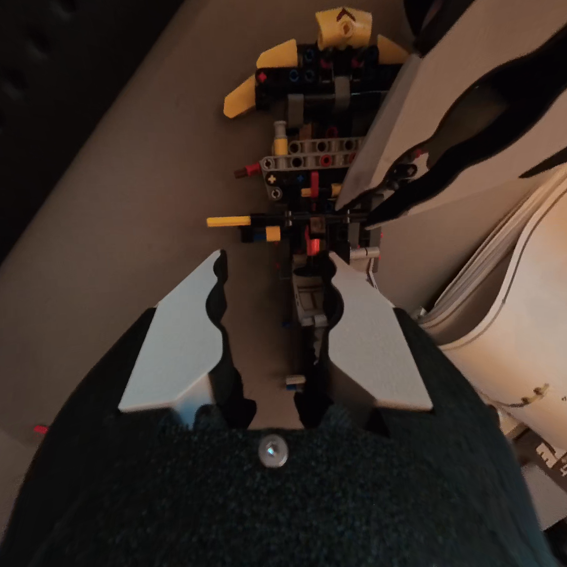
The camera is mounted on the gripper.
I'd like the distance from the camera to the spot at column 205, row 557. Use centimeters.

3.8 cm.

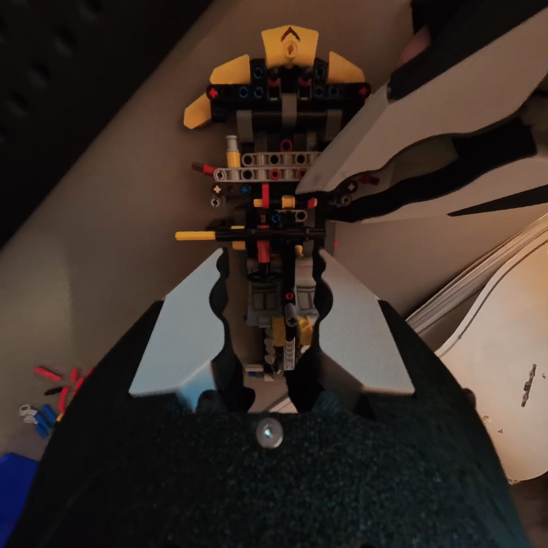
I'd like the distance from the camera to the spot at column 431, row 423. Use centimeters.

5.5 cm.

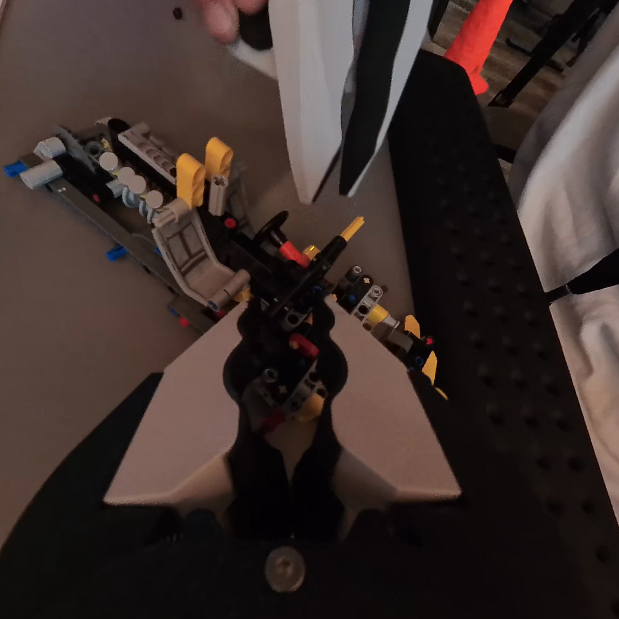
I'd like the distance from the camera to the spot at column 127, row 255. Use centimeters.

16.5 cm.

